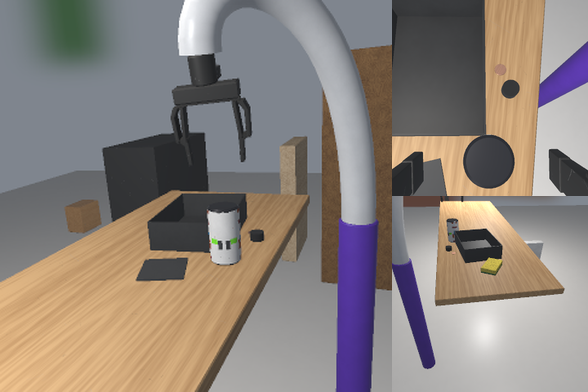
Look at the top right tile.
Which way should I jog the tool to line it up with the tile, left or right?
left

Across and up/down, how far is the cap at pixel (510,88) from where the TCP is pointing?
0.049 meters right, 0.070 meters up

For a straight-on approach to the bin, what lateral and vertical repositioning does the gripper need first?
0.116 meters left, 0.109 meters up

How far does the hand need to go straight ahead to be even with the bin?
roughly 0.236 meters

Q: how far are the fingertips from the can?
roughly 0.092 meters

